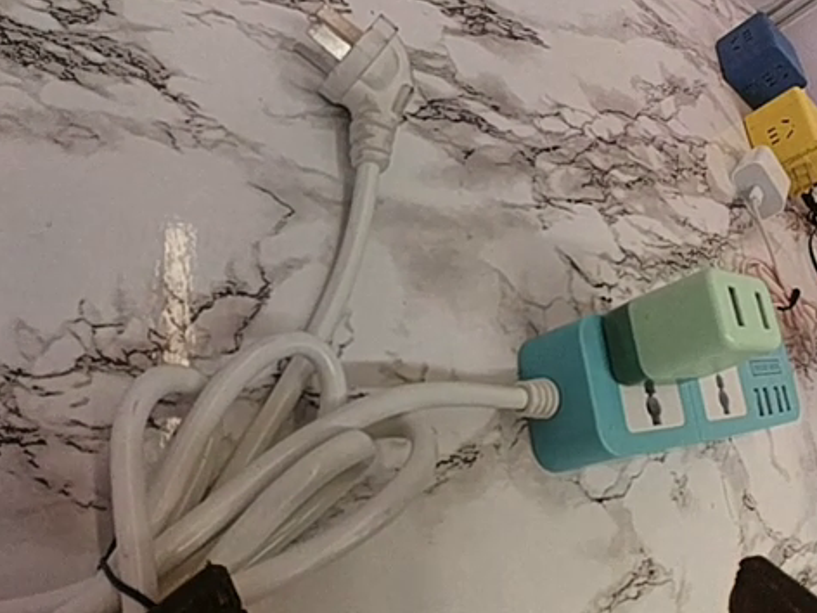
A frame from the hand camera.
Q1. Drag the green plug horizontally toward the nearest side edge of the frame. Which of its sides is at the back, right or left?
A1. left

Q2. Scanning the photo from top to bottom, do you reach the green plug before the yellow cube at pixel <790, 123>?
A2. no

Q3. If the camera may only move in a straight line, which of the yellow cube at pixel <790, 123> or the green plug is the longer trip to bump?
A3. the yellow cube

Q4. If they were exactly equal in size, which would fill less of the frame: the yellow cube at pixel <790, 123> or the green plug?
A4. the yellow cube

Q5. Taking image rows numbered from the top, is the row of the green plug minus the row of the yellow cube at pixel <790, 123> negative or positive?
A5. positive

